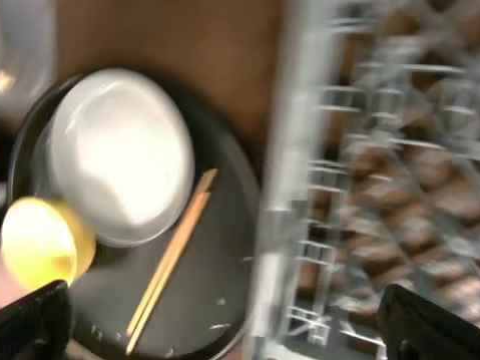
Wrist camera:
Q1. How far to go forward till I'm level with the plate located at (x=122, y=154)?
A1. 0.278 m.

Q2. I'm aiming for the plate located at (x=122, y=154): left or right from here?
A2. Left.

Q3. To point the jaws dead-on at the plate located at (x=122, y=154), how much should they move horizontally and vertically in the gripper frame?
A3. Left by 0.119 m; down by 0.058 m.

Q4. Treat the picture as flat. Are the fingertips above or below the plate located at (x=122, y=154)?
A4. Below.

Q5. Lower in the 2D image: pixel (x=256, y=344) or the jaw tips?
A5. Pixel (x=256, y=344).

